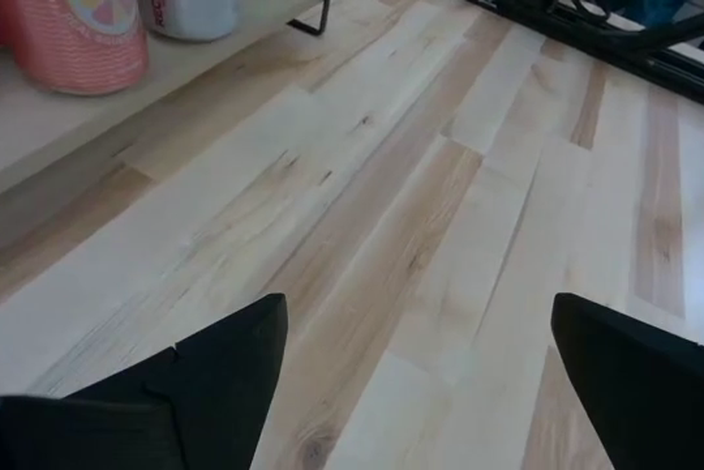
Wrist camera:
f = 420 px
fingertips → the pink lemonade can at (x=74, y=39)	22 cm
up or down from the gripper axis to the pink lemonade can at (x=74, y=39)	up
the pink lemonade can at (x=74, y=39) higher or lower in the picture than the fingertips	higher
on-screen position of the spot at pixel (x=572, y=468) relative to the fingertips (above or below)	below
